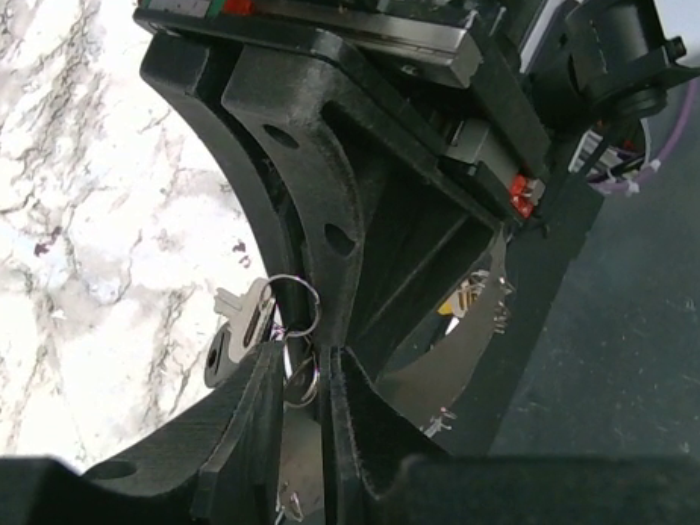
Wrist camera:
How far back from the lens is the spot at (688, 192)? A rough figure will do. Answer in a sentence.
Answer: The camera is separated from the spot at (688, 192) by 56cm.
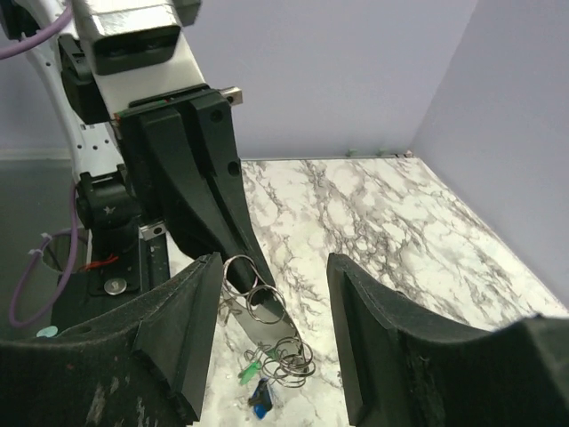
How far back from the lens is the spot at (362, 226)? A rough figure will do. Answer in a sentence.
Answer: The camera is separated from the spot at (362, 226) by 73cm.
